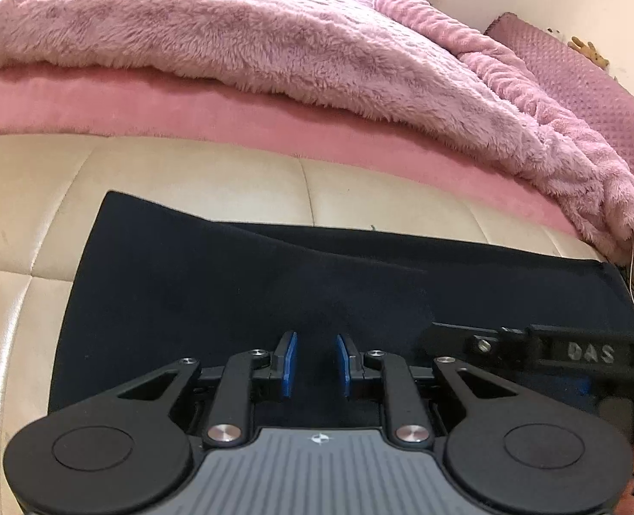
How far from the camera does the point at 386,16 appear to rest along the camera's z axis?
48.72 inches

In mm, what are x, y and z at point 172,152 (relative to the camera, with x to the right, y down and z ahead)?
(-126, -92, 248)

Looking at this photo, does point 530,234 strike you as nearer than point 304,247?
No

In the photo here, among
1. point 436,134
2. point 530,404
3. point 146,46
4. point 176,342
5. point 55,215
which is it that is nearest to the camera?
point 530,404

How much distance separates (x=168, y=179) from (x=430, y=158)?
0.988 feet

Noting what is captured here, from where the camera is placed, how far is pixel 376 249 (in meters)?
0.217

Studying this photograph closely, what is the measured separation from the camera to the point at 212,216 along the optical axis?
0.217 metres

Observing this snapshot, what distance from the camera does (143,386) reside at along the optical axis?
0.256ft

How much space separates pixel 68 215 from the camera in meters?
0.176

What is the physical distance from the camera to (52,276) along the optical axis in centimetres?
14.8

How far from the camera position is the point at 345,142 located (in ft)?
1.082

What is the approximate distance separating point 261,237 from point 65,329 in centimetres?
11.6

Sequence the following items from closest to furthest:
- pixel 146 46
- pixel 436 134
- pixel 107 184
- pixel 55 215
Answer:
pixel 55 215 → pixel 107 184 → pixel 146 46 → pixel 436 134

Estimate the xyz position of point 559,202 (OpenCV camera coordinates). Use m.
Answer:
(0.480, -0.113, 0.495)

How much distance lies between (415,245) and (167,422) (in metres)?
0.208

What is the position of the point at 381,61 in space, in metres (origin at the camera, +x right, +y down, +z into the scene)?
(0.074, -0.226, 0.314)

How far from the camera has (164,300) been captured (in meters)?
0.139

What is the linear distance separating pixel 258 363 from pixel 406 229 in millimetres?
210

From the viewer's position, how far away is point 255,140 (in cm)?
29.4

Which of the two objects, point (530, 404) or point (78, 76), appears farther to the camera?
point (78, 76)

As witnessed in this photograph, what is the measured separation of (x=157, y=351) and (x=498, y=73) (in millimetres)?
1176

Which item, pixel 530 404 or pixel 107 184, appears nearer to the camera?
pixel 530 404

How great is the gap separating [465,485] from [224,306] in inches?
5.17
